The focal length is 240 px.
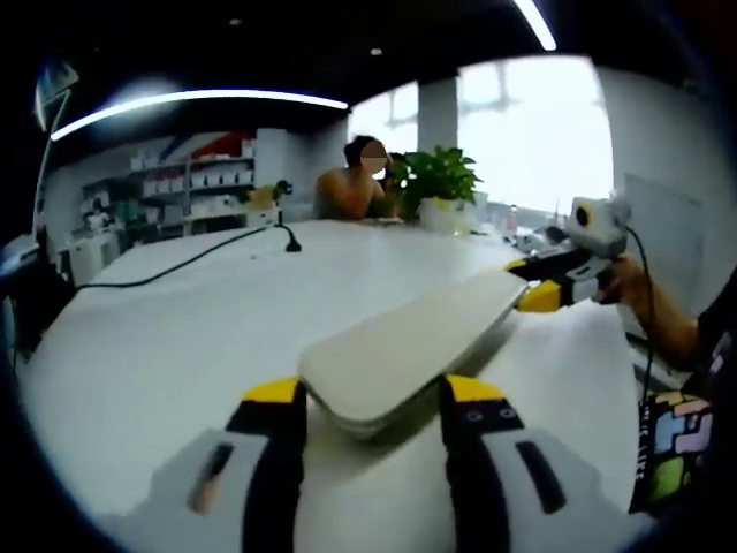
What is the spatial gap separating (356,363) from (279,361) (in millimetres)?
91

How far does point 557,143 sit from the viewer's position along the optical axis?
1.540 m

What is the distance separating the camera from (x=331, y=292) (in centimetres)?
29.9

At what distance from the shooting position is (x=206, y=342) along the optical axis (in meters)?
0.168

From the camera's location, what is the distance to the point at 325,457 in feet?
0.296

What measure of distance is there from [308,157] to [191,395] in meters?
5.607

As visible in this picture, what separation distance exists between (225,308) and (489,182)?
104.14 inches

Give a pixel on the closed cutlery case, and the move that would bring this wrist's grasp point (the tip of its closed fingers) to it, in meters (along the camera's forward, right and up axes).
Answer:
[420, 346], offset (-0.007, 0.026, 0.013)

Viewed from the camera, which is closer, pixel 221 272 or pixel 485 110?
pixel 221 272

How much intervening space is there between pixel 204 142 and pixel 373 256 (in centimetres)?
500.7

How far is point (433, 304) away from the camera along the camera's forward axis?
15.9 cm

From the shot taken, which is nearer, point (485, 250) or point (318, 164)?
point (485, 250)

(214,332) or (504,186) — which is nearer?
(214,332)

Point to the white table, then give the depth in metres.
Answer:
(184, 334), 0.172 metres

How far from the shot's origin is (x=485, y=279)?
21.7 cm

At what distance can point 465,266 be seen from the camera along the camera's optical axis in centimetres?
43.9

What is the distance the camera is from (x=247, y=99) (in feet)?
10.356

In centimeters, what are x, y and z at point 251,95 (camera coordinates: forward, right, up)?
(245.4, -179.8, 259.2)

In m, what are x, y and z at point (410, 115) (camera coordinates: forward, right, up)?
(2.851, 0.501, 2.208)
